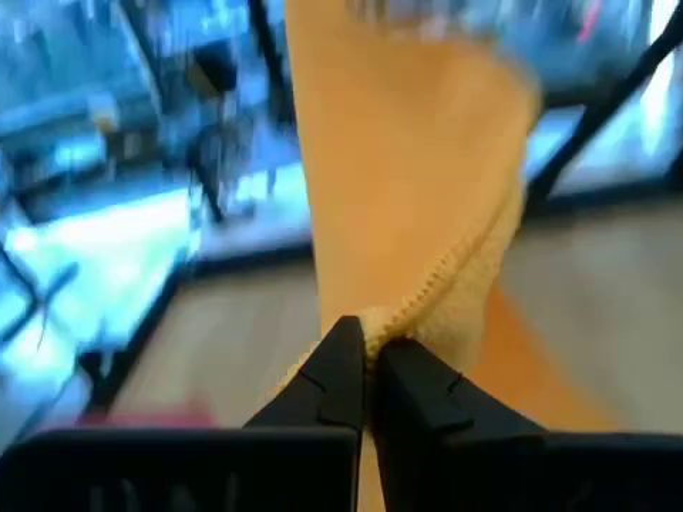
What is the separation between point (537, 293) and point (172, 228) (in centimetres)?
303.7

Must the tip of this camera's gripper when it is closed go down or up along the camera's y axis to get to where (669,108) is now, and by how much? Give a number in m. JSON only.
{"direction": "up", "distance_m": 0.194}

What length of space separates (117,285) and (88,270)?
426 millimetres

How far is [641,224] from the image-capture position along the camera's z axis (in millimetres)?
570

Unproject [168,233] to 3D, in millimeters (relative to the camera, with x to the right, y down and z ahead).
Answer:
(-1190, -152, 3119)

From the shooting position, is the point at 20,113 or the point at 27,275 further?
the point at 20,113

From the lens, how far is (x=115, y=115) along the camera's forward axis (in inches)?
129.31

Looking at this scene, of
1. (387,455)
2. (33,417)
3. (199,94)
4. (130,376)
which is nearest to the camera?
(387,455)

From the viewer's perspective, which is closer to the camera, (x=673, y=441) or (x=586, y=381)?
(x=673, y=441)

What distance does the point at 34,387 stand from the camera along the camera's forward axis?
80.34 inches

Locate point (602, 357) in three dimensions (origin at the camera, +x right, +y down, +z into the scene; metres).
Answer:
(0.235, 0.092, 0.419)

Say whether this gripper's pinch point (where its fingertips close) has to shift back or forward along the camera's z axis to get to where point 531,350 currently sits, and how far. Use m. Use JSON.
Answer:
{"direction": "forward", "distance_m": 0.337}

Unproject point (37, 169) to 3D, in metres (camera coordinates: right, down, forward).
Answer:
(-2.247, -0.637, 3.303)

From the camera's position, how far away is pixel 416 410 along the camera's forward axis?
0.067 m

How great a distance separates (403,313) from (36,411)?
232.3cm

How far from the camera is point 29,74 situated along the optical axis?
125.57 inches

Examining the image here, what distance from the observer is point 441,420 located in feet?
0.200

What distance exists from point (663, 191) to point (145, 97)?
342.0cm

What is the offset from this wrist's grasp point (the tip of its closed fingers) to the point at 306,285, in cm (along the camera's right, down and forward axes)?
(-5.6, 2.0, 53.0)

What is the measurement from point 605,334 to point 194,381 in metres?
0.435

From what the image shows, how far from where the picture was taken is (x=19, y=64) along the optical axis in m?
3.159

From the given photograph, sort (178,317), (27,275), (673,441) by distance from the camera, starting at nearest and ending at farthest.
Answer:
(673,441) < (178,317) < (27,275)

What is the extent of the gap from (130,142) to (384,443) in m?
3.625

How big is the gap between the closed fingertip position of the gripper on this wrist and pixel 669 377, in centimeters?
39.2

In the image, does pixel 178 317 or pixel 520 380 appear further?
pixel 178 317

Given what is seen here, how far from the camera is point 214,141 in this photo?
291.5cm

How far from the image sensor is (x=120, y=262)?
2926 mm
